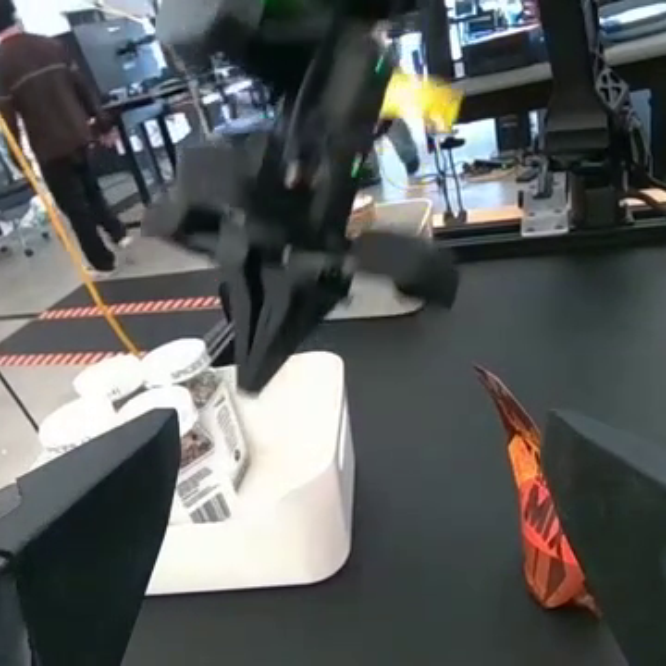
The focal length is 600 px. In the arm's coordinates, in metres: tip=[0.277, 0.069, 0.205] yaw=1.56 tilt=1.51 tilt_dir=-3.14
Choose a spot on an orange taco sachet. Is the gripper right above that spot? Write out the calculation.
Orange taco sachet: at (555, 583)
Going straight down, the gripper lands: below the image
Error right in the image ~ 0.067 m
Error up in the image ~ 0.122 m
Image right, in the arm's axes = (cos(yaw), sin(yaw)) = (cos(1.56), sin(1.56)) = (0.011, 1.000)
Image up, in the arm's axes = (-sin(yaw), cos(yaw)) = (-1.000, 0.011)
Move = error right * image right + error up * image up = 0.067 * (0.011, 1.000) + 0.122 * (-1.000, 0.011) = (-0.121, 0.068) m
Target = tip + move = (0.277, 0.069) + (-0.121, 0.068) = (0.156, 0.137) m
Distance to move = sqrt((-0.121)**2 + 0.068**2) = 0.139 m
Lined up (within 0.02 m)? 0.139 >= 0.02, so no
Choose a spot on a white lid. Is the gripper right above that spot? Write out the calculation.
White lid: at (178, 359)
Going straight down, the gripper lands: below the image
Error right in the image ~ -0.117 m
Error up in the image ~ 0.258 m
Image right, in the arm's axes = (cos(yaw), sin(yaw)) = (cos(1.56), sin(1.56)) = (0.011, 1.000)
Image up, in the arm's axes = (-sin(yaw), cos(yaw)) = (-1.000, 0.011)
Move = error right * image right + error up * image up = -0.117 * (0.011, 1.000) + 0.258 * (-1.000, 0.011) = (-0.259, -0.114) m
Target = tip + move = (0.277, 0.069) + (-0.259, -0.114) = (0.018, -0.045) m
Distance to move = sqrt((-0.259)**2 + (-0.114)**2) = 0.283 m
Lined up (within 0.02 m)? 0.283 >= 0.02, so no
